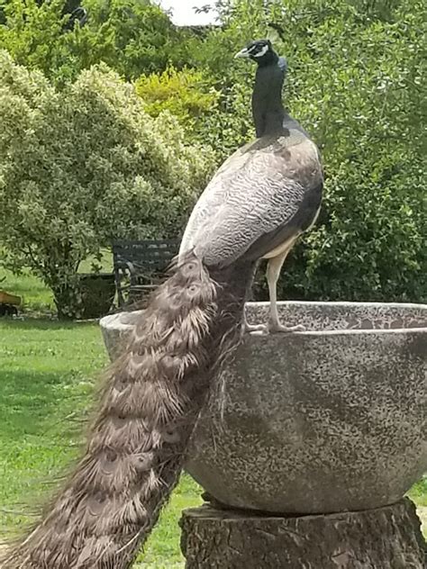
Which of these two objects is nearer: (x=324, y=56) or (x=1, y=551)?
(x=1, y=551)

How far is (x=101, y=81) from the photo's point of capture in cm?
1392

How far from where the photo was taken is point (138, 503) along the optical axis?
2.62 meters

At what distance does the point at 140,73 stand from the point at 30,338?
9.87m

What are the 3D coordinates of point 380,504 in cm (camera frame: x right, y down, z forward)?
(49, 64, 321)

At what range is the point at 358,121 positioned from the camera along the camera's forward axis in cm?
696

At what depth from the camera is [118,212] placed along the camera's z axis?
43.5ft

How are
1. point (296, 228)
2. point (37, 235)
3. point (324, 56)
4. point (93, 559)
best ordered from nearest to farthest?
point (93, 559) < point (296, 228) < point (324, 56) < point (37, 235)

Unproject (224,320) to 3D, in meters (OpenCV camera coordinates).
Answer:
(0.03, 0.09, 2.88)

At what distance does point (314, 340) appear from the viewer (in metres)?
2.87

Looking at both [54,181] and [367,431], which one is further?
[54,181]

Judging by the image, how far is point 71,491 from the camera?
9.11 ft

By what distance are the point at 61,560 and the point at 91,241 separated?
1058 cm

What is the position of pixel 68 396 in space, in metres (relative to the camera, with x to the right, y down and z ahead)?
(-1.02, 0.79, 7.79)

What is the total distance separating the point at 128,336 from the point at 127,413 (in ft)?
1.00

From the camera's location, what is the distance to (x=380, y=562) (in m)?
3.26

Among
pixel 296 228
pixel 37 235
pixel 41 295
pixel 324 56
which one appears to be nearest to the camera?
pixel 296 228

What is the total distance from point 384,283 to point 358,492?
29.9ft

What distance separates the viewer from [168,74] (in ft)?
60.8

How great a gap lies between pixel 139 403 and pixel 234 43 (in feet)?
28.1

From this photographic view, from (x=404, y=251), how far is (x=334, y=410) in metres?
9.11

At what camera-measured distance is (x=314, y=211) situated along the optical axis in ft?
10.4
